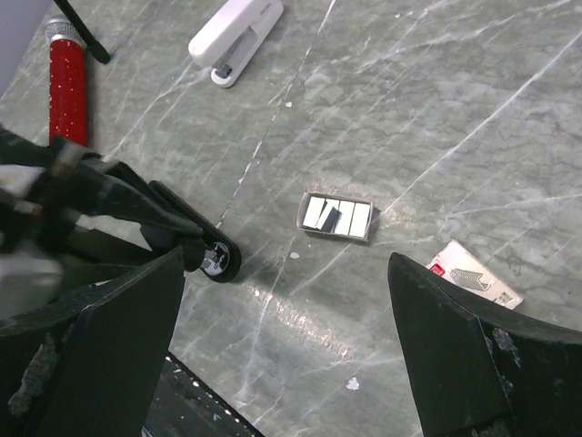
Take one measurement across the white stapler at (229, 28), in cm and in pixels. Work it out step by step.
Real span ≈ 5.1 cm
Endpoints: (212, 17), (257, 48)
Apparent span = √((257 − 212)² + (48 − 17)²) = 55 px
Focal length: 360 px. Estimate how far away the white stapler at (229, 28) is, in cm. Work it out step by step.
Distance from the camera = focal length × real span / apparent span = 360 × 5.1 / 55 = 33.4 cm
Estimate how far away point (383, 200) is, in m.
0.280
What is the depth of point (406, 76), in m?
0.296
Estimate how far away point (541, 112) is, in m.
0.249
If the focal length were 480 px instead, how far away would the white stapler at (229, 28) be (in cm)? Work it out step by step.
Distance from the camera = focal length × real span / apparent span = 480 × 5.1 / 55 = 44.5 cm
